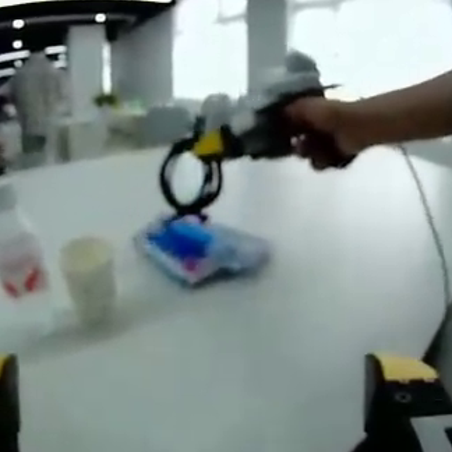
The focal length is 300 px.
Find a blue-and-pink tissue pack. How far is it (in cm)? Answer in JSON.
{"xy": [193, 250], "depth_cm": 43.2}
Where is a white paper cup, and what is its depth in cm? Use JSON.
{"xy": [87, 257], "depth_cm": 30.8}
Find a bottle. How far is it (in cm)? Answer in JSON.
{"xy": [18, 260], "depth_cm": 25.5}
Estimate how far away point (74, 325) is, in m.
0.319
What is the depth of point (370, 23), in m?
1.676
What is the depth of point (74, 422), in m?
0.209
